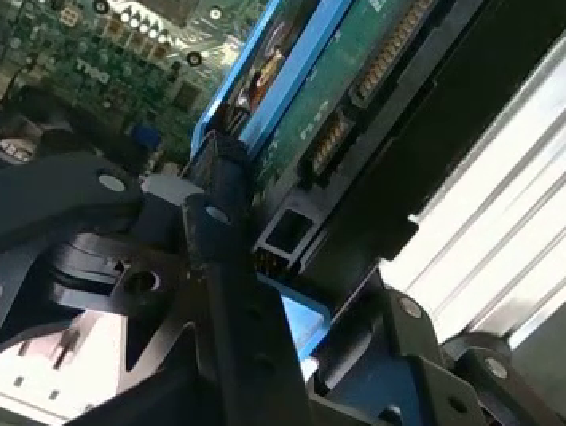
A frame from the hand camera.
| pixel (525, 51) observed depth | 108 mm |
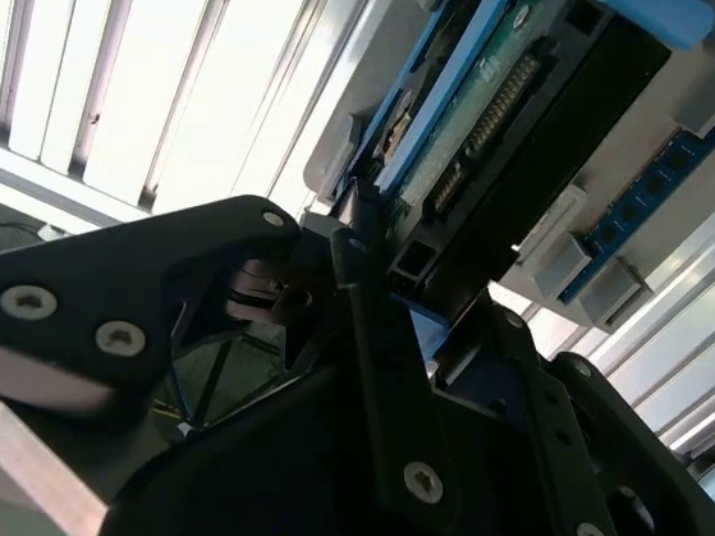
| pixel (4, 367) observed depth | 62 mm |
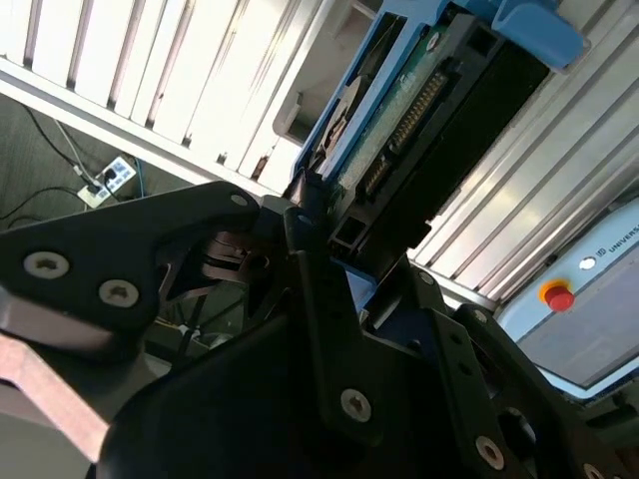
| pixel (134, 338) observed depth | 66 mm |
